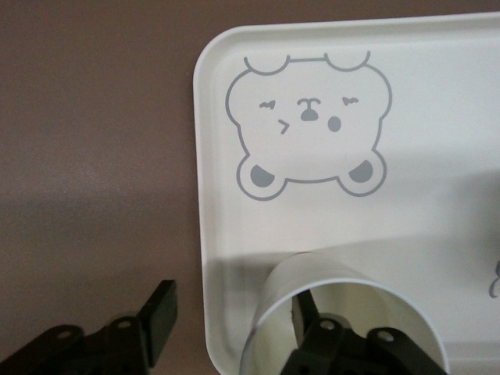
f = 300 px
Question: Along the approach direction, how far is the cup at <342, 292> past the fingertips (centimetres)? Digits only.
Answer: 2.6

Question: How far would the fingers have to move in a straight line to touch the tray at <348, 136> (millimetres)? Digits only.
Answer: 122

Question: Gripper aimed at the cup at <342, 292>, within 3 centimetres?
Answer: no

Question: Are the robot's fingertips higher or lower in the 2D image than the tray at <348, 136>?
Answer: lower

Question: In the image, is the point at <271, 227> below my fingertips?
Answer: no

